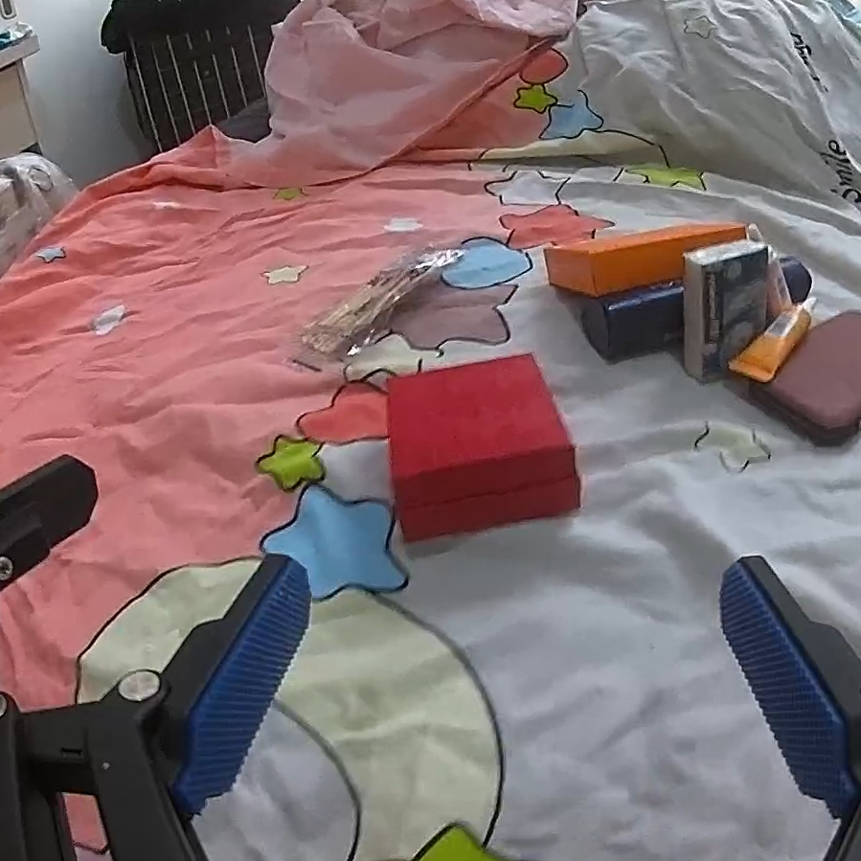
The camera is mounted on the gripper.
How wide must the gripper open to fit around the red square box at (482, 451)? around 0.065 m
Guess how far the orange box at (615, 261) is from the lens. around 0.288 m
